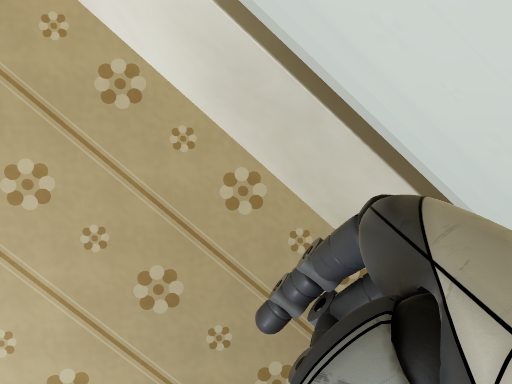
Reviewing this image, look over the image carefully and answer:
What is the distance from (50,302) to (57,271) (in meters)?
0.061

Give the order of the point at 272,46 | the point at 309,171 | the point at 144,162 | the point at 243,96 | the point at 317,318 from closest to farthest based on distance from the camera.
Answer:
the point at 317,318 < the point at 272,46 < the point at 243,96 < the point at 309,171 < the point at 144,162

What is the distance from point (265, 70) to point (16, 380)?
826 millimetres

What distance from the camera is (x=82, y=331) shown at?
2.724ft

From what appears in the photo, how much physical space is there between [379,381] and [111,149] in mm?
822

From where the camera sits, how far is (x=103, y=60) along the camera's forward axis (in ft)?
2.709

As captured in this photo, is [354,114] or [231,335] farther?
[231,335]

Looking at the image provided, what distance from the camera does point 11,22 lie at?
79.8 centimetres

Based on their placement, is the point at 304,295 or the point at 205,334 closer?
the point at 304,295

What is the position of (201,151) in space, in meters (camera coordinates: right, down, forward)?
(-0.110, -0.082, 0.859)

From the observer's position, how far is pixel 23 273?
0.811 meters

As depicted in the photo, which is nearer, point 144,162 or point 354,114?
point 354,114

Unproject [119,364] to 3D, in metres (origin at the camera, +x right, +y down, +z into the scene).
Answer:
(-0.270, 0.341, 0.843)

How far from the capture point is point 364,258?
0.390ft

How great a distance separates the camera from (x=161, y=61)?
0.358 meters

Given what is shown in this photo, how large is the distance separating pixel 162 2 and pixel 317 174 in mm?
173

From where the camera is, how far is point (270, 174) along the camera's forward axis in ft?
2.896

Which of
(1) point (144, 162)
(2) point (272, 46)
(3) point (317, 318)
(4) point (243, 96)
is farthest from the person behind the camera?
(1) point (144, 162)

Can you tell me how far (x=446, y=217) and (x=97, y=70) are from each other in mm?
840

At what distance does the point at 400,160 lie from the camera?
296mm

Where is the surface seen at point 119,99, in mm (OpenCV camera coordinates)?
(-266, -180, 832)

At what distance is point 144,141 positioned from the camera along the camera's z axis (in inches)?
33.12
